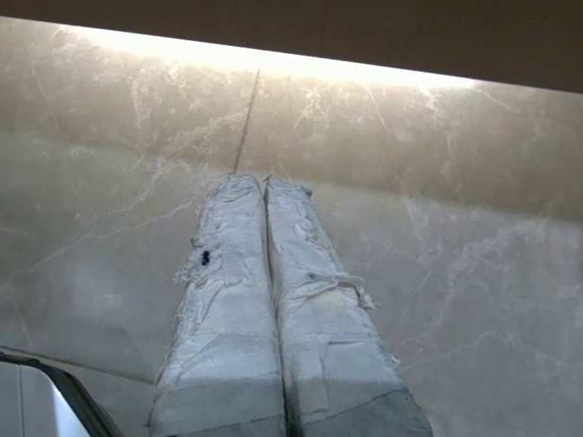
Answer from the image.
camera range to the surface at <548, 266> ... 76.6 centimeters
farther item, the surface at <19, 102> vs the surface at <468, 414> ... The surface at <19, 102>
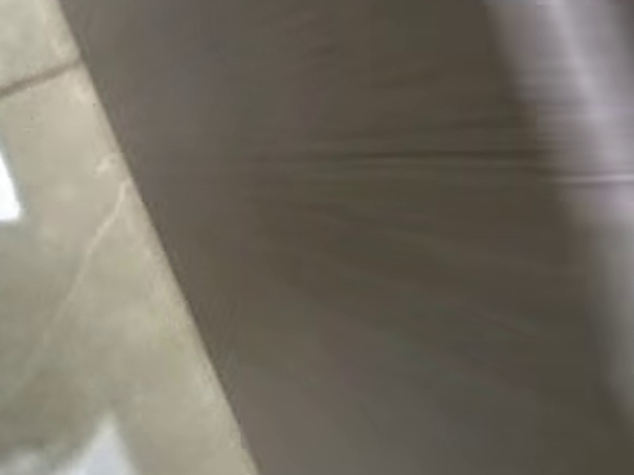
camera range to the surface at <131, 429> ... 53.1 centimeters
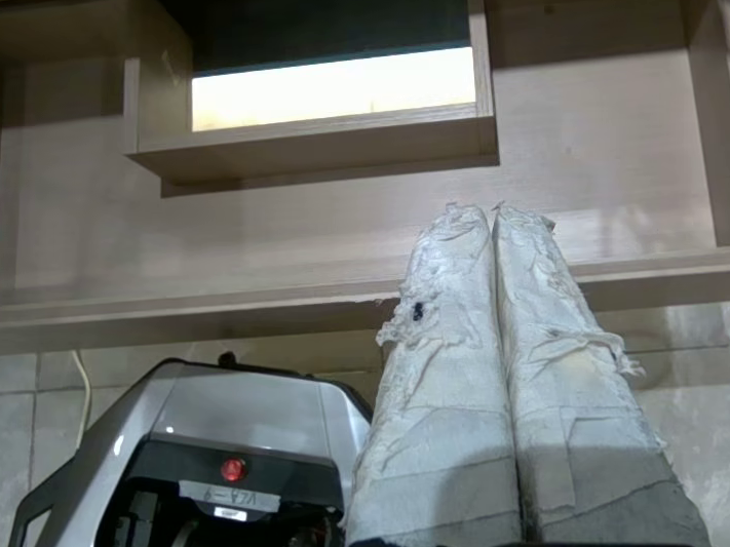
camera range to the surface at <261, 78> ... 92.9 centimeters
